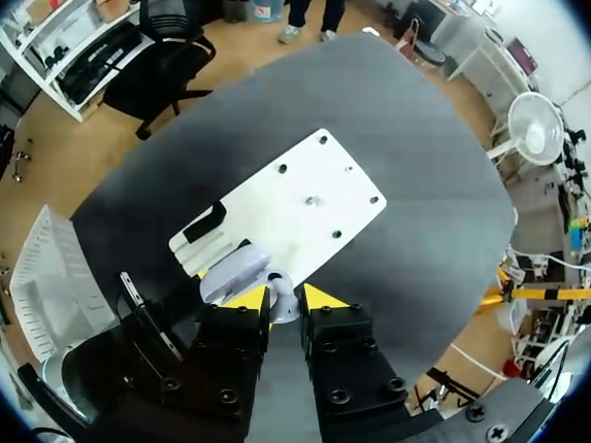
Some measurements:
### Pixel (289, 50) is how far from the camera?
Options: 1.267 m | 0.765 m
1.267 m

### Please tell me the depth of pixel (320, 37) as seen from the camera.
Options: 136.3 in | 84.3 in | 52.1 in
52.1 in

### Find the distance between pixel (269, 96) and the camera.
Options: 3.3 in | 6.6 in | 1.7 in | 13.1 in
13.1 in

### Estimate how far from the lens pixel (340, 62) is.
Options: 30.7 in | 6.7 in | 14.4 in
14.4 in

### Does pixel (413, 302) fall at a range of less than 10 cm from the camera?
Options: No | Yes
No

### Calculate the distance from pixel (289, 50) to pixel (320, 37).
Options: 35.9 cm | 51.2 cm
35.9 cm

